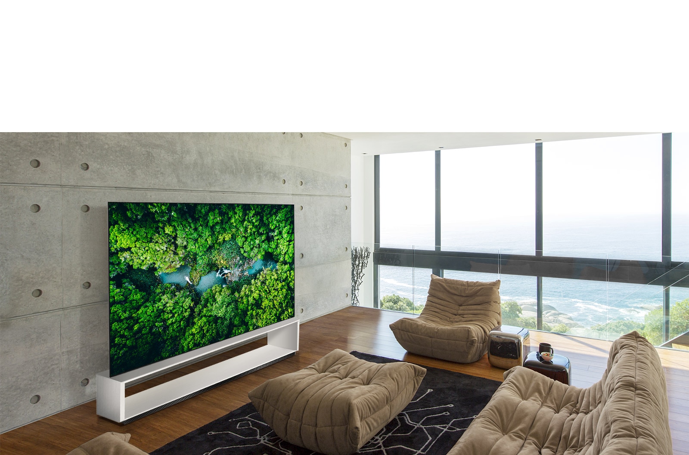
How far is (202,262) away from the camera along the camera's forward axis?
380 centimetres

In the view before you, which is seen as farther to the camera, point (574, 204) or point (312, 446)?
point (574, 204)

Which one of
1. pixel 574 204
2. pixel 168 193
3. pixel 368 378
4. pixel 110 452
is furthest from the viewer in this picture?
pixel 574 204

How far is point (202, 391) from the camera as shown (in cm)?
362

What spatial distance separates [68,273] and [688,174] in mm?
7552

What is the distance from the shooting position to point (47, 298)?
310 centimetres

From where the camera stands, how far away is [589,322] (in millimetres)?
5070

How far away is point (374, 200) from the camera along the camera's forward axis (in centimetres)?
876

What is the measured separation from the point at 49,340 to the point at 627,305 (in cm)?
560

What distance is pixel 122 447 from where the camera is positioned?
2.03 meters

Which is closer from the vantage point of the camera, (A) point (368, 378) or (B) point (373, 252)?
(A) point (368, 378)

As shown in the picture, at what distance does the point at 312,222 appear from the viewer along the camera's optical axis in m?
5.85

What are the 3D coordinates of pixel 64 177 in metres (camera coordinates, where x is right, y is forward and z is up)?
(-2.03, 3.15, 0.36)

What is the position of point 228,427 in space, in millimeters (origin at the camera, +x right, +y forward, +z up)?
(-816, 3061, -1405)

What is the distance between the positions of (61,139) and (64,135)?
45 mm

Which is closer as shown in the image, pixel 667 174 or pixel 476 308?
pixel 476 308

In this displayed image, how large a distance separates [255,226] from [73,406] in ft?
6.81

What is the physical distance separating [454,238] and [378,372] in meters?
5.27

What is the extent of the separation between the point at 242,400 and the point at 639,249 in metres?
6.24

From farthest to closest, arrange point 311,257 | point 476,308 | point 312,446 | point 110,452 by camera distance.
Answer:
point 311,257
point 476,308
point 312,446
point 110,452

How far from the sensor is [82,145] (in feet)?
10.7

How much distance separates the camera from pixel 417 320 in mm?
4578

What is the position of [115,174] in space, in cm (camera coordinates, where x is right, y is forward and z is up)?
(-183, 346, 42)
